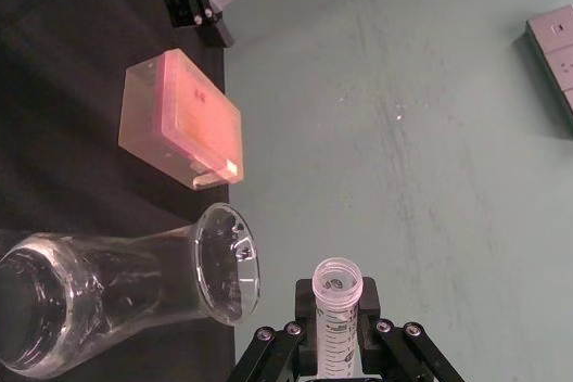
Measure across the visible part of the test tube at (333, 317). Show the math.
Actual size ≈ 1.4 cm
Edge pixels: (316, 317), (356, 317)
Apparent size = 356 - 316 = 40 px
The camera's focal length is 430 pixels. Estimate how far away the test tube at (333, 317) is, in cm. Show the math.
Depth = focal length · actual size / apparent size = 430 · 1.4 / 40 = 15.1 cm
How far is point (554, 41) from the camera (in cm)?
76.0
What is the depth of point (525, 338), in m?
0.625
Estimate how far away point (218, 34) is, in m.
0.264
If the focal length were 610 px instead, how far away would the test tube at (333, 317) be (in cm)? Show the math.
Depth = focal length · actual size / apparent size = 610 · 1.4 / 40 = 21.4 cm
